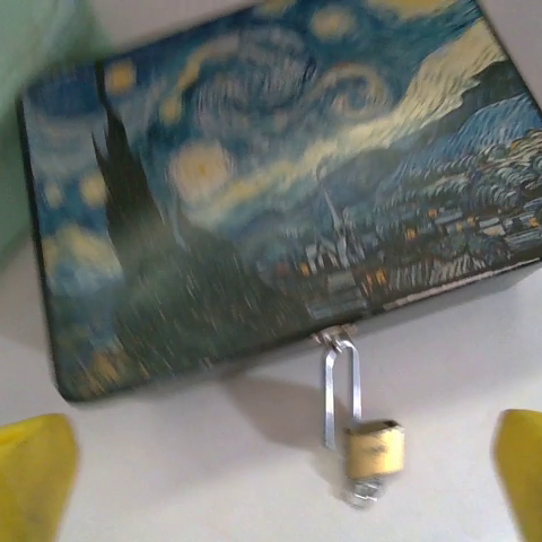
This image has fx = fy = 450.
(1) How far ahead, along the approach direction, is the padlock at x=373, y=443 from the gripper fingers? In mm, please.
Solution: 98 millimeters.
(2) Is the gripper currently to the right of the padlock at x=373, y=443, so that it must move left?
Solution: No.
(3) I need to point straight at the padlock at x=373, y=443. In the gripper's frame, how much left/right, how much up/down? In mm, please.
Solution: 47 millimeters to the right, then 107 millimeters down.
